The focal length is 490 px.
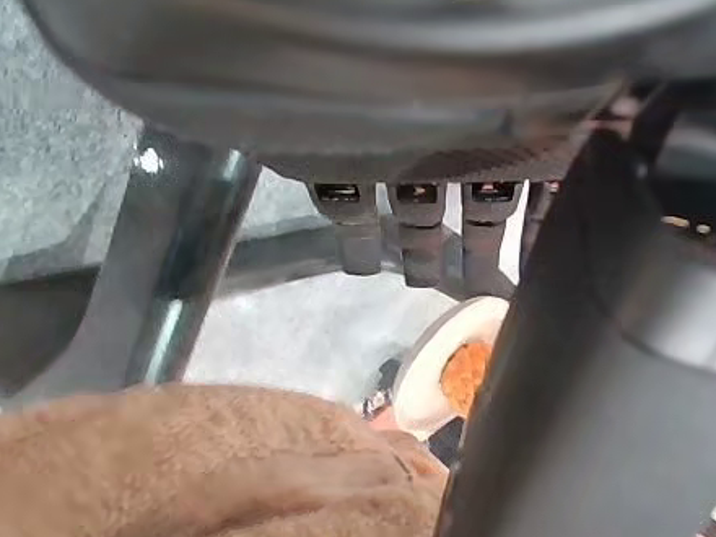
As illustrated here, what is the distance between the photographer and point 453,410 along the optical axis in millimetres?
578

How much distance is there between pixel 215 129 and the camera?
7.0cm

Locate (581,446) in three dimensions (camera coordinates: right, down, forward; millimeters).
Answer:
(28, 23, 58)

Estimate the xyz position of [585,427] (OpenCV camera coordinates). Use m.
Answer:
(0.028, 0.020, 0.057)

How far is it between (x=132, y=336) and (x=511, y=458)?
0.33 m

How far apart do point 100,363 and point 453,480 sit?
1.082 feet

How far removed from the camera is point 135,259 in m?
0.34

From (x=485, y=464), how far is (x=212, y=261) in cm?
29.7

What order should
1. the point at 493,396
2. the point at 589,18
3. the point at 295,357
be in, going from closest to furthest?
the point at 589,18 < the point at 493,396 < the point at 295,357

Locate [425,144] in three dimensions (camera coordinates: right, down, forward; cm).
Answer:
(0.9, -1.7, 6.7)

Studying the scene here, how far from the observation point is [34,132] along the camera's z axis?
0.58 m

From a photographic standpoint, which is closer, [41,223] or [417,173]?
[417,173]

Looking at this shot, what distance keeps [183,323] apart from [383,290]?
0.66 metres

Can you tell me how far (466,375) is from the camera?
545 mm

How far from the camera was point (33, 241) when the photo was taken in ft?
2.08

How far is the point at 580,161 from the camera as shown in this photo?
0.06 metres

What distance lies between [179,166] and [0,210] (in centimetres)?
38.5

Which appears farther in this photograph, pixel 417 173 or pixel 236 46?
pixel 417 173

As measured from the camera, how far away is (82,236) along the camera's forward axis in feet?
2.18

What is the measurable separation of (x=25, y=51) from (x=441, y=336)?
0.49 m

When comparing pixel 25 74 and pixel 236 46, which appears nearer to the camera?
pixel 236 46

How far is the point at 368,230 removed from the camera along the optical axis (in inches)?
6.45

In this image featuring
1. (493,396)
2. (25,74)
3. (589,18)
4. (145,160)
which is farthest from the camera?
(25,74)
